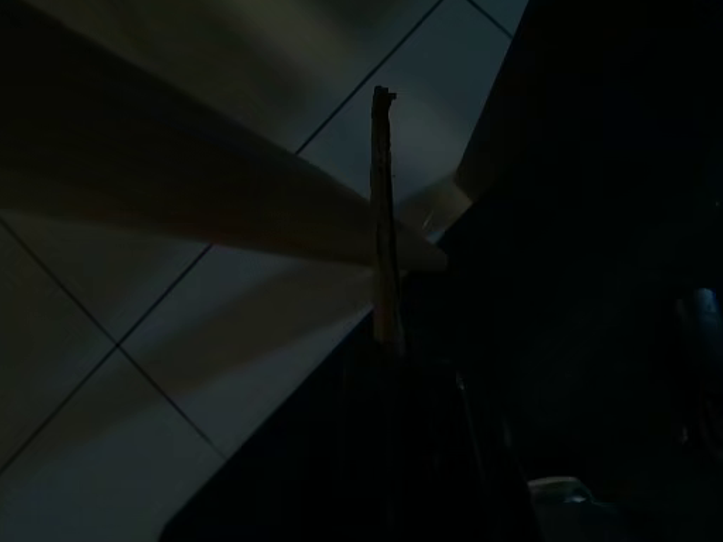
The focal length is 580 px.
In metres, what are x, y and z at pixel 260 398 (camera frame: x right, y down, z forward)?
(-0.122, 0.154, 0.683)

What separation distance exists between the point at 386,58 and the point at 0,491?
74.5cm

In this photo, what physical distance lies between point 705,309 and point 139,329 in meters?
0.660

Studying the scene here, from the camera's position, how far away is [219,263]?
0.694 meters

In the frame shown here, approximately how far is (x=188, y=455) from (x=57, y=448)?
18.3 cm

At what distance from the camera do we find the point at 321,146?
69.3 centimetres

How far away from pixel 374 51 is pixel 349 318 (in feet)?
1.062

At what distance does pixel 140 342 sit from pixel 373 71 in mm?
440

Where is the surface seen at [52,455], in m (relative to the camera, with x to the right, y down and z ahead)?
(-0.399, 0.239, 0.717)

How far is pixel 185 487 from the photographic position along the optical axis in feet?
2.255

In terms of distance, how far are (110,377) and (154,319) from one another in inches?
3.76

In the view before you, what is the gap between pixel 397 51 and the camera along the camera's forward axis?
0.691 meters

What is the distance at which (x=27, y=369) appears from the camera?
2.382 ft

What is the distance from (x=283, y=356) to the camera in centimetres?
68.3

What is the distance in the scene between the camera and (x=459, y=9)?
2.247 ft

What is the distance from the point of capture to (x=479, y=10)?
683mm

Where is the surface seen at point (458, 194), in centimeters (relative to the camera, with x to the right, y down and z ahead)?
(11.2, -8.9, 67.1)

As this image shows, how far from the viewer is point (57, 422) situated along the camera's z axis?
71.8cm
